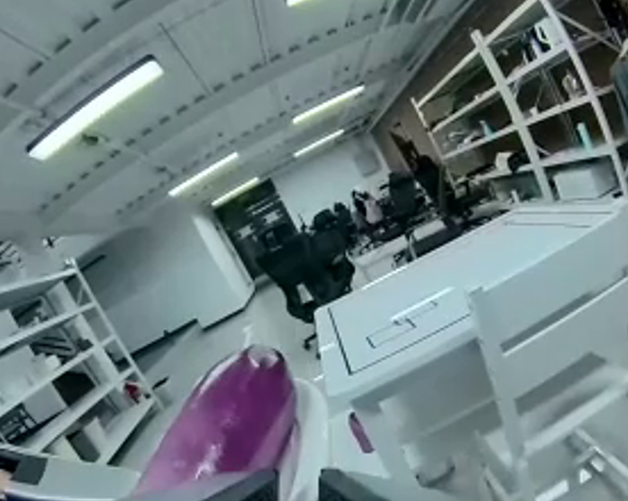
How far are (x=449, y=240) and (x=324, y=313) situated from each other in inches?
73.76

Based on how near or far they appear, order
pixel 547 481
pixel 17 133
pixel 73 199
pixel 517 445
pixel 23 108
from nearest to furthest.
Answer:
pixel 517 445
pixel 547 481
pixel 23 108
pixel 17 133
pixel 73 199

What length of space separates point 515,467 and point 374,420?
1.055 feet

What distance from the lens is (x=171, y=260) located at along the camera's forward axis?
5189mm

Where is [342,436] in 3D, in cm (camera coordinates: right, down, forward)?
(8.9, 55.0, 93.0)

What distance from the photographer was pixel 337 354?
0.685m

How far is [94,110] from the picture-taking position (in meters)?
2.112

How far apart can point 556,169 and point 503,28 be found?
1315mm

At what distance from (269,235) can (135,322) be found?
389.1 centimetres

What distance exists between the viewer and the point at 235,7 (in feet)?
8.304

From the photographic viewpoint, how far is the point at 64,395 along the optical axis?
4416 millimetres

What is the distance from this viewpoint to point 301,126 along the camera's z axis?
5458 mm

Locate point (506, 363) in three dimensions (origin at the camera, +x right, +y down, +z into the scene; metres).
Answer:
(0.321, 0.177, 0.510)

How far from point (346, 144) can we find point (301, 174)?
35.47 inches

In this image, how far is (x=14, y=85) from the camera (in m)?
1.795

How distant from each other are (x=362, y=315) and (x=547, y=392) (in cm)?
49.2

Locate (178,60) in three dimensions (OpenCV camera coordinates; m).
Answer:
(-1.165, -1.712, 2.821)

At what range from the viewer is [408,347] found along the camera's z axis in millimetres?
572

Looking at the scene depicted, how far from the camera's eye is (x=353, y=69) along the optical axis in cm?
495.4

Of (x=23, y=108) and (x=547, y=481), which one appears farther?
(x=23, y=108)

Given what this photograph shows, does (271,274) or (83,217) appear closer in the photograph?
(271,274)

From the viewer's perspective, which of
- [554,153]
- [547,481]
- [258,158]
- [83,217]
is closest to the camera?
[547,481]

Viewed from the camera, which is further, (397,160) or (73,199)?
(397,160)
